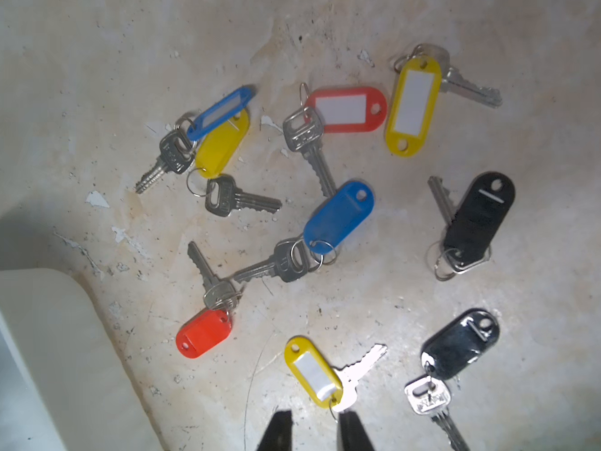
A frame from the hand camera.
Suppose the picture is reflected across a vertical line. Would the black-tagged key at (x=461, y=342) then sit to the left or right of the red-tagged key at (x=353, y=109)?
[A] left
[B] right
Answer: [A] left
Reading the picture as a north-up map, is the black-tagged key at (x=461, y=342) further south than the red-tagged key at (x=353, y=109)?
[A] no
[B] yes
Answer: [B] yes
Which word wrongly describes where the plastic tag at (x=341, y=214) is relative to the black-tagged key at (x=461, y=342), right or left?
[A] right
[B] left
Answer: [A] right
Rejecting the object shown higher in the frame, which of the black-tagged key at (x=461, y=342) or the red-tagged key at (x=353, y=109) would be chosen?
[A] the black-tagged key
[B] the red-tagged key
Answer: [A] the black-tagged key
